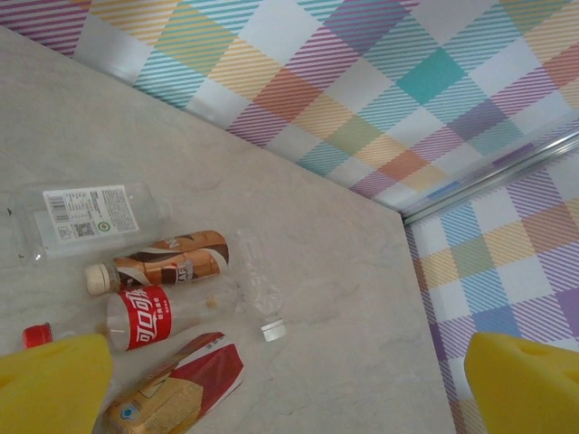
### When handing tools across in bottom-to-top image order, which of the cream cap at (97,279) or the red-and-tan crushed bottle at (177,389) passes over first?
the red-and-tan crushed bottle

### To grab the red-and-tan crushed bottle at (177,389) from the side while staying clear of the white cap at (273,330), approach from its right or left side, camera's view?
left

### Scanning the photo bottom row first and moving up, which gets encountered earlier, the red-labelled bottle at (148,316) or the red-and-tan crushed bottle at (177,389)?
the red-and-tan crushed bottle

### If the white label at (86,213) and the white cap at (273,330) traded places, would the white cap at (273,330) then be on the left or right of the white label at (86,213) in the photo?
left

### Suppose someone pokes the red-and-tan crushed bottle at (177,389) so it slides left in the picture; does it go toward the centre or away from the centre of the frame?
away from the centre

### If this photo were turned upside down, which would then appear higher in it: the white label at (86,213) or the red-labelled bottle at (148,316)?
the red-labelled bottle

